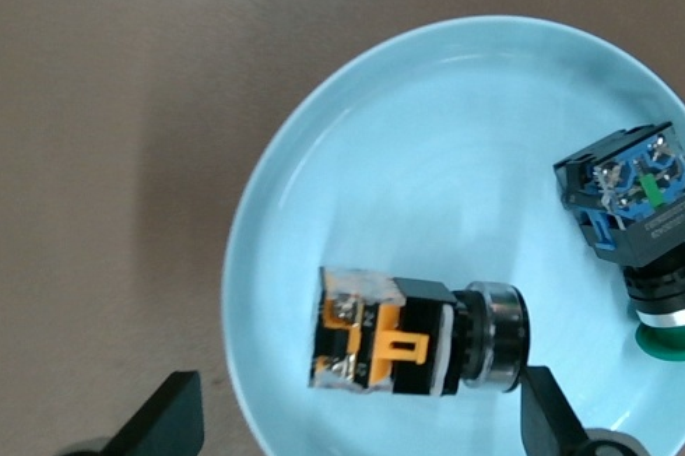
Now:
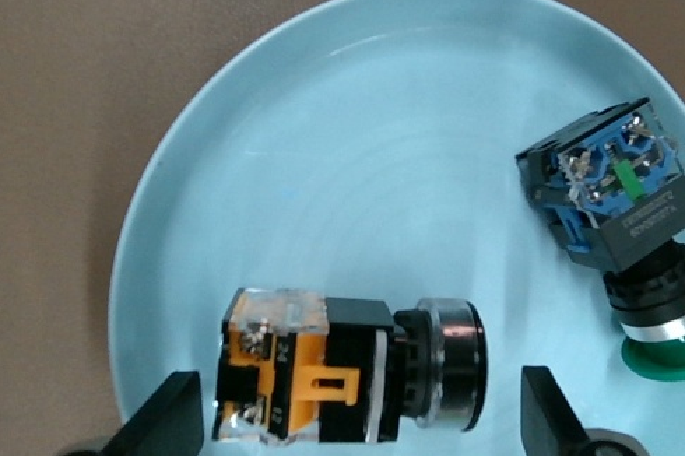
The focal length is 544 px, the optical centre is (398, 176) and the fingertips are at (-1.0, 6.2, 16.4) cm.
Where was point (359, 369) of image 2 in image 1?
[428, 335]
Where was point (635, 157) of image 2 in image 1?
[657, 171]
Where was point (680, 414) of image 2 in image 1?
[683, 390]
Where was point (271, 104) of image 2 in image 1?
[351, 114]
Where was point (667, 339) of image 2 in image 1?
[676, 325]
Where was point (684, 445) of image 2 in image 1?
out of view
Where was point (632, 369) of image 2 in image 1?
[644, 351]
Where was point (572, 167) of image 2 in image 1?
[605, 177]
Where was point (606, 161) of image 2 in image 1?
[633, 174]
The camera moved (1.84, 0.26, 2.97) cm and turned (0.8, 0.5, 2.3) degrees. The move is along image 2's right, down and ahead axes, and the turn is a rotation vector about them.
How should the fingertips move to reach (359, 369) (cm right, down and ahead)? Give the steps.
Match in image 1: (428, 335)
Lens distortion: small
With the camera's turn undone = (428, 335) rotated by (-0.8, -0.5, -2.3) degrees = (430, 342)
Shift in x = 430 - 359 = 71 px
Pixels from centre = 430 - 398 = 32 px
Depth = (focal length × move right - pixels from centre × move ahead) / shift = (544 × 1.84 - 32 × 2.97) / 71 = (1000.96 - 95.04) / 71 = 905.92 / 71 = 12.8 cm
Right of the camera = (x - centre x) × depth / focal length = (359 - 398) × 12.8 / 544 = -0.9 cm
Down from the camera = (y - centre y) × depth / focal length = (369 - 176) × 12.8 / 544 = 4.5 cm
From the fingertips = (right, down, depth) - fingertips = (-0.9, 4.5, 12.8) - (-1.0, 6.2, 16.4) = (0.1, -1.7, -3.6) cm
Between the fingers? no
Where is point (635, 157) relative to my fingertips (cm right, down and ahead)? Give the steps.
Match in image 1: (657, 171)
Lens distortion: small
With the camera's turn undone = (657, 171) rotated by (-0.8, -0.5, -2.3) degrees = (651, 168)
Shift in x = 651 - 635 = 16 px
Pixels from centre = 651 - 398 = 253 px
Depth = (focal length × move right - pixels from centre × move ahead) / shift = (544 × 1.84 - 253 × 2.97) / 16 = (1000.96 - 751.41) / 16 = 249.55 / 16 = 15.6 cm
Right of the camera = (x - centre x) × depth / focal length = (635 - 398) × 15.6 / 544 = 6.8 cm
Down from the camera = (y - centre y) × depth / focal length = (157 - 176) × 15.6 / 544 = -0.5 cm
From the fingertips = (right, down, depth) - fingertips = (6.8, -0.5, 15.6) - (-1.0, 6.2, 16.4) = (7.8, -6.7, -0.8) cm
Between the fingers? no
